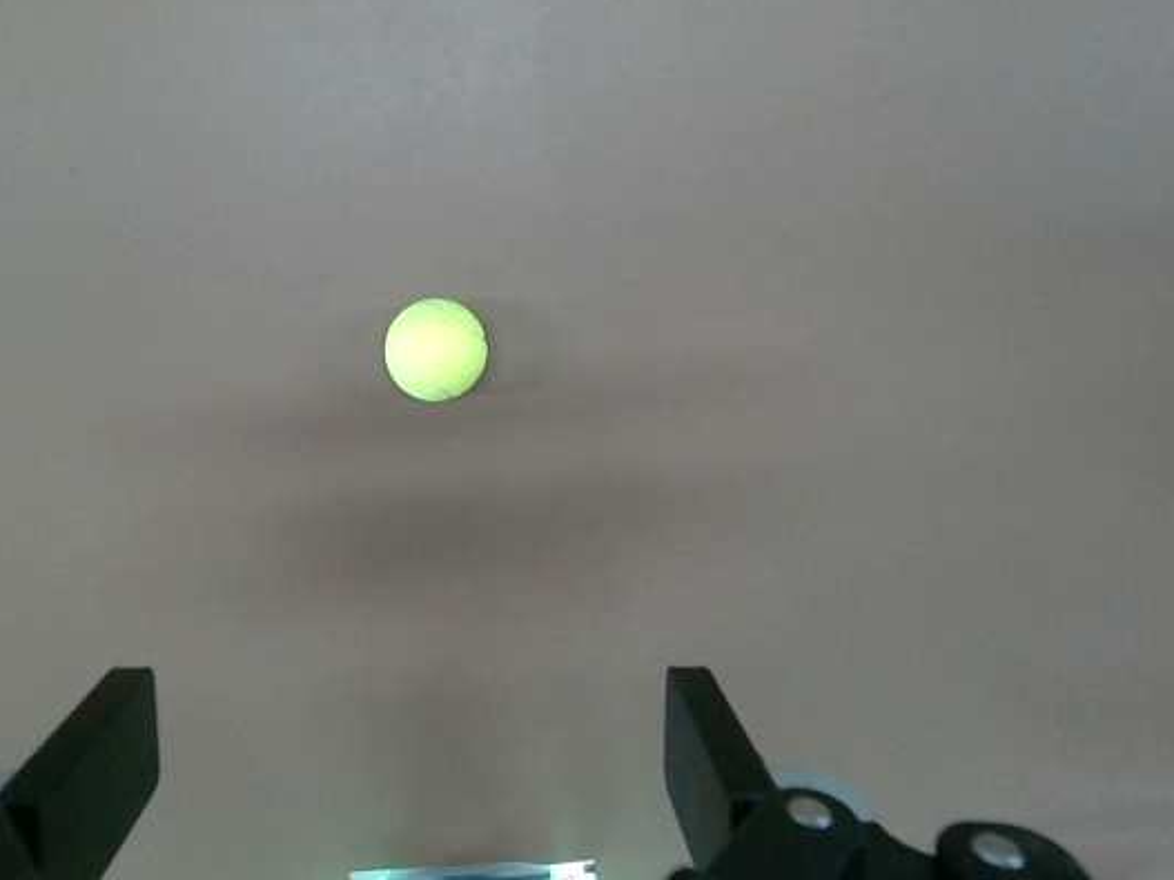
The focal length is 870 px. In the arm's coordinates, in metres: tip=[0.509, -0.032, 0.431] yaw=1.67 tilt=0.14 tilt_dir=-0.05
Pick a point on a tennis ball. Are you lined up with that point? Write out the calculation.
Tennis ball: at (433, 350)
Spot straight below the gripper: (463, 314)
Gap right in the image ≈ -0.019 m
Gap up in the image ≈ -0.019 m
Image right, in the arm's axes = (cos(yaw), sin(yaw)) = (cos(1.67), sin(1.67)) = (-0.099, 0.995)
Image up, in the arm's axes = (-sin(yaw), cos(yaw)) = (-0.995, -0.099)
Move = gap right · image right + gap up · image up = -0.019 · (-0.099, 0.995) + (-0.019) · (-0.995, -0.099) = (0.021, -0.017) m
Goal = tip + move = (0.509, -0.032) + (0.021, -0.017) = (0.530, -0.049) m
Length of the move = √(0.021² + (-0.017)²) = 0.027 m
Lined up (within 0.02 m)? 0.027 ≥ 0.02, so no
